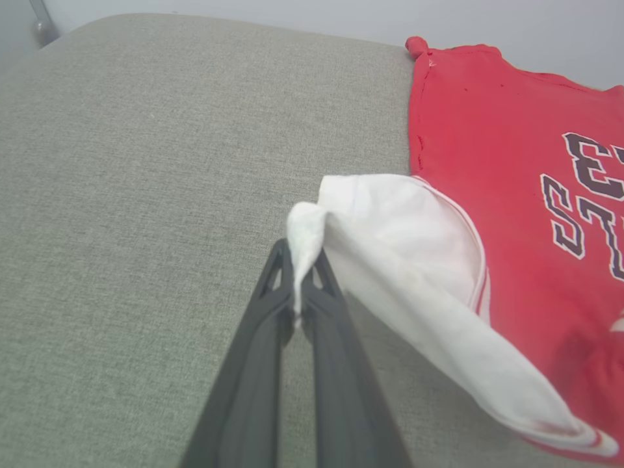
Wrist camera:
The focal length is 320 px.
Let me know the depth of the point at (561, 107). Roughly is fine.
33 cm.
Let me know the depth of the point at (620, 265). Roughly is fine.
21 cm.
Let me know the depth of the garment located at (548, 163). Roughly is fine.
26 cm.
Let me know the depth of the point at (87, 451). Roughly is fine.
14 cm.
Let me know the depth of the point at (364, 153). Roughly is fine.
24 cm.
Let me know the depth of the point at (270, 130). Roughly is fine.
25 cm.
